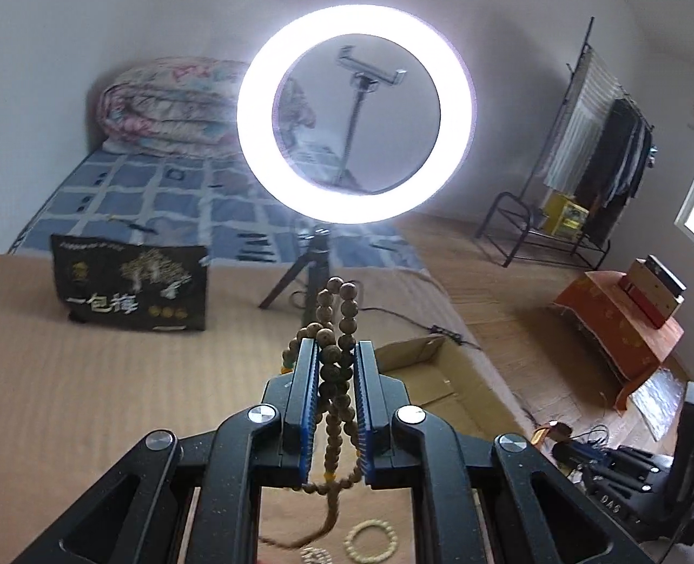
The z-distance from the camera to the spot at (x=546, y=68) is 1.6 metres.
Comparing how far the spot at (x=246, y=274) and the spot at (x=75, y=160) are from the camera, the nearer is the spot at (x=246, y=274).
In this image, the depth of the spot at (x=553, y=367) is roughly 1.2 metres.
From the viewpoint of this photo, the spot at (x=381, y=101) is 1.6 metres away.
The spot at (x=448, y=217) has a depth from the camera of 2.2 metres.
